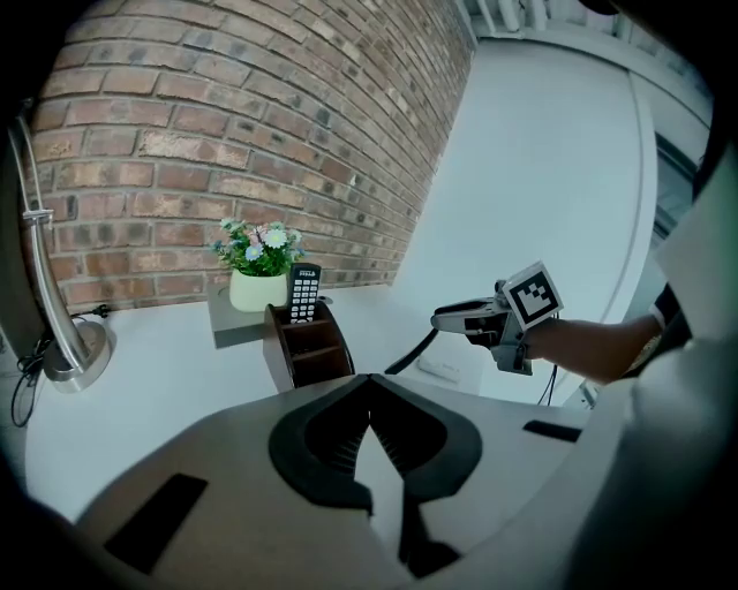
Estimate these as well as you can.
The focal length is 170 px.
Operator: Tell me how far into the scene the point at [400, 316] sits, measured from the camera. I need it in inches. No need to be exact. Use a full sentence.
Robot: The z-distance from the camera to the point at [400, 316] is 27 in.
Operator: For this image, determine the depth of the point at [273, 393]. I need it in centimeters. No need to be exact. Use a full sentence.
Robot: The estimated depth of the point at [273, 393] from the camera is 24 cm.
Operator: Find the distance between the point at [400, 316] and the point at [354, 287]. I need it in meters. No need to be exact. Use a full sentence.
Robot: The distance from the point at [400, 316] to the point at [354, 287] is 0.25 m.
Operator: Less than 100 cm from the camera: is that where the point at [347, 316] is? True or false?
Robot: true
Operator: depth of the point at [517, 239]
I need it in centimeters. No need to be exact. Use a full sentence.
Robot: Looking through the camera, the point at [517, 239] is about 63 cm away.
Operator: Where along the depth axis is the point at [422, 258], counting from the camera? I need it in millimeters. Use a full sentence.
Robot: From the viewpoint of this photo, the point at [422, 258] is 932 mm away.
